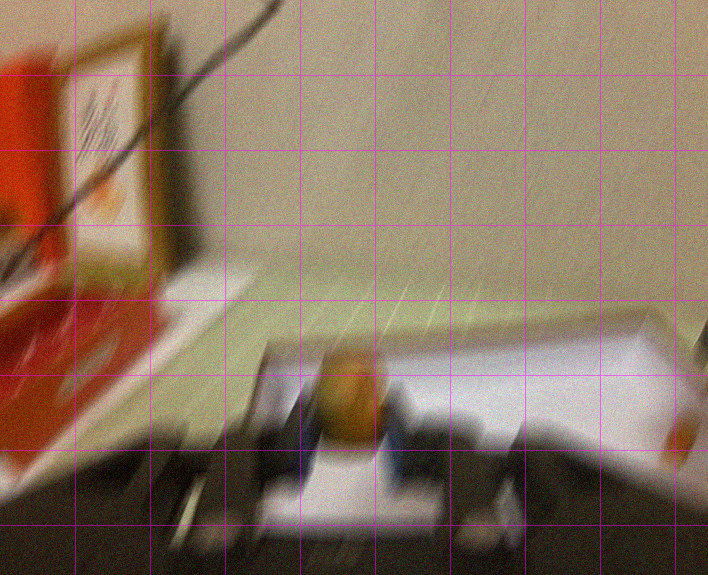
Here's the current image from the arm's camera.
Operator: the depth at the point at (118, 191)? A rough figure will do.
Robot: 555 millimeters
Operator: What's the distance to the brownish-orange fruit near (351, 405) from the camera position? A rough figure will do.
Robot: 136 millimeters
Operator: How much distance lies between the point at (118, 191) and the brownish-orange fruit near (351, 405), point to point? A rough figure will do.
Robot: 559 millimeters
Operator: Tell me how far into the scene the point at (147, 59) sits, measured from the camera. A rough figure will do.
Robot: 471 millimeters
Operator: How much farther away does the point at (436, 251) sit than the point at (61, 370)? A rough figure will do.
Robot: 206 millimeters
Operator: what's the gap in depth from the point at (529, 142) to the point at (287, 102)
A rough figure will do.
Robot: 72 millimeters
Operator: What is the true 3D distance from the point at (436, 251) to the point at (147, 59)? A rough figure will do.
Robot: 437 millimeters
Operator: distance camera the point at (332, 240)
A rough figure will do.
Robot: 555 millimeters
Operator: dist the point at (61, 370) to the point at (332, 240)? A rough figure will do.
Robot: 350 millimeters
